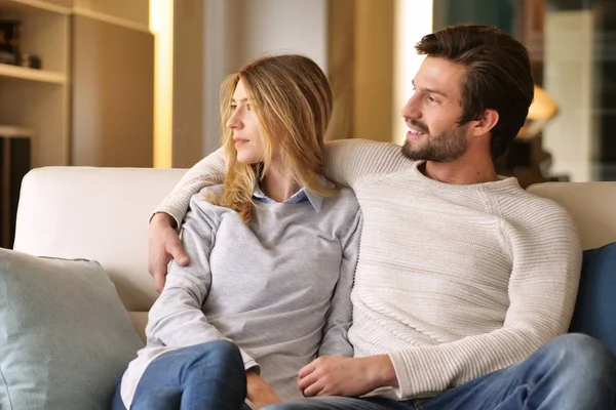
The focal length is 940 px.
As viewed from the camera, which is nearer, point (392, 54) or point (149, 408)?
point (149, 408)

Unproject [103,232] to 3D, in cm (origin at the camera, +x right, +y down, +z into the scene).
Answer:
(-49, 6, 222)

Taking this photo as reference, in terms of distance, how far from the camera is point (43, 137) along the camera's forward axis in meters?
3.36

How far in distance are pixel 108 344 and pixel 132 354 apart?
8 centimetres

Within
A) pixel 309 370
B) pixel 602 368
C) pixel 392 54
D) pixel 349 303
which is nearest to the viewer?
pixel 602 368

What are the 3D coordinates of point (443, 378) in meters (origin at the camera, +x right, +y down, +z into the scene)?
(0.24, 0.31, 1.68)

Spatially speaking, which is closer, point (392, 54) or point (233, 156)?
point (233, 156)

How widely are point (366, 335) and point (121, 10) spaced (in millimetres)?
1824

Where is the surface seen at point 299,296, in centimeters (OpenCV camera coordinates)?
(-2, 19, 193)

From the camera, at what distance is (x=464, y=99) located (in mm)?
2016

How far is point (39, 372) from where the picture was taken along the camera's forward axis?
1797mm

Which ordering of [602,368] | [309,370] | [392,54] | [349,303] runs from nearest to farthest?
[602,368] < [309,370] < [349,303] < [392,54]

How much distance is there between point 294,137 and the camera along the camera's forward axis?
2025mm

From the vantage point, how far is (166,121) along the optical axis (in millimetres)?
3182

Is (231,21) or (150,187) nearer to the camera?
(150,187)

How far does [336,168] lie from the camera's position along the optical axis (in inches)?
82.7

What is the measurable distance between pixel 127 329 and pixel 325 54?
129 cm

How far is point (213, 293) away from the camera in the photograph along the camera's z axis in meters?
1.92

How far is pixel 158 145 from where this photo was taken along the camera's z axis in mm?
3203

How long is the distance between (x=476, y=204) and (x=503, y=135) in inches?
8.6

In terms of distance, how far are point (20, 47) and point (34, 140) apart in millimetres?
337

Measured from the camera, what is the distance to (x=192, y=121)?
312 centimetres

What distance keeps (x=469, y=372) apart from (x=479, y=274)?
0.80ft
